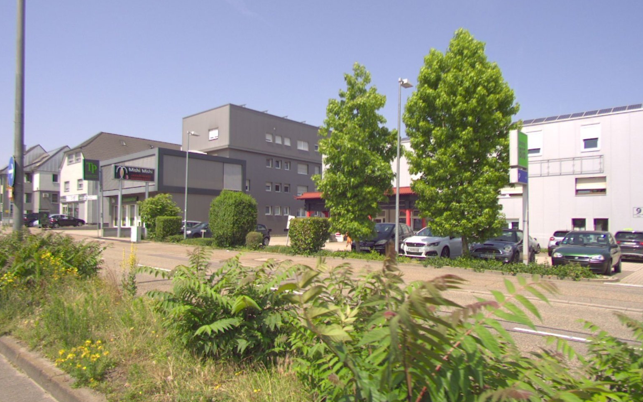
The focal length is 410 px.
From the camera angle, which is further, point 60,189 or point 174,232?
point 60,189

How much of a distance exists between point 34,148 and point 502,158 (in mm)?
82965

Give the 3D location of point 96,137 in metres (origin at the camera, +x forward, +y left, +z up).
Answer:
(55.36, 30.15, 8.30)

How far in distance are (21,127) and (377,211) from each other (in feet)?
38.9

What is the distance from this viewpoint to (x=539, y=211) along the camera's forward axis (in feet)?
99.0

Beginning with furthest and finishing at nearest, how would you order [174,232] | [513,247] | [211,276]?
[174,232] → [513,247] → [211,276]

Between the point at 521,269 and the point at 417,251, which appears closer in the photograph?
the point at 521,269

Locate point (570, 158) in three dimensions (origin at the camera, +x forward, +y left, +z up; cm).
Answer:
(2913, -1726, 288)

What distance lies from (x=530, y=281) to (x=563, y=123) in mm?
22422

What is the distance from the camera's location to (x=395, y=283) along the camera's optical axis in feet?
37.8

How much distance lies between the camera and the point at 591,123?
28.4 metres

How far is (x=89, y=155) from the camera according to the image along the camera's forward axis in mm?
51590

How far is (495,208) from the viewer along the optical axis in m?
13.2

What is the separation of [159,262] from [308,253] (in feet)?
20.0

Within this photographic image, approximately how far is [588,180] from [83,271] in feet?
102

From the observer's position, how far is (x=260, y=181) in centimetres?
4806

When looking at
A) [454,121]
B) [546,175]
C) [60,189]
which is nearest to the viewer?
[454,121]

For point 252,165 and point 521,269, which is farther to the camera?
point 252,165

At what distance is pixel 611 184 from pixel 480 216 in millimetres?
19866

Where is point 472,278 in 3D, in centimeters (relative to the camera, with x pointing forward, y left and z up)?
(1219, -442, -221)

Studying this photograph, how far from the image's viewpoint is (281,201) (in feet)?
166

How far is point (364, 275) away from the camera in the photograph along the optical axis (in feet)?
43.5

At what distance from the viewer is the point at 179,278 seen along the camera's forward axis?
11477 millimetres
